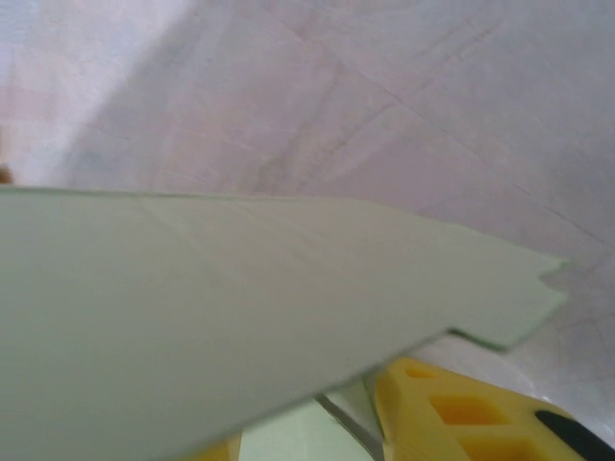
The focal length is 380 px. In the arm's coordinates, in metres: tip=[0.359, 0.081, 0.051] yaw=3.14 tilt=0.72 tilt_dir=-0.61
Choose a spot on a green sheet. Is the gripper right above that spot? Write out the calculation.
Green sheet: pixel (167, 319)
Going straight down, the gripper lands at: (382, 327)
Offset right in the image ~ -0.013 m
Offset up in the image ~ 0.019 m
Image right, in the arm's axes = (cos(yaw), sin(yaw)) = (cos(3.14), sin(3.14)) = (-1.000, 0.002)
Image up, in the arm's axes = (-sin(yaw), cos(yaw)) = (-0.002, -1.000)
Move = offset right * image right + offset up * image up = -0.013 * (-1.000, 0.002) + 0.019 * (-0.002, -1.000) = (0.013, -0.019) m
Goal = tip + move = (0.359, 0.081) + (0.013, -0.019) = (0.372, 0.062) m
Distance to move = sqrt(0.013**2 + (-0.019)**2) = 0.023 m
Lined up (within 0.02 m)? 0.023 >= 0.02, so no
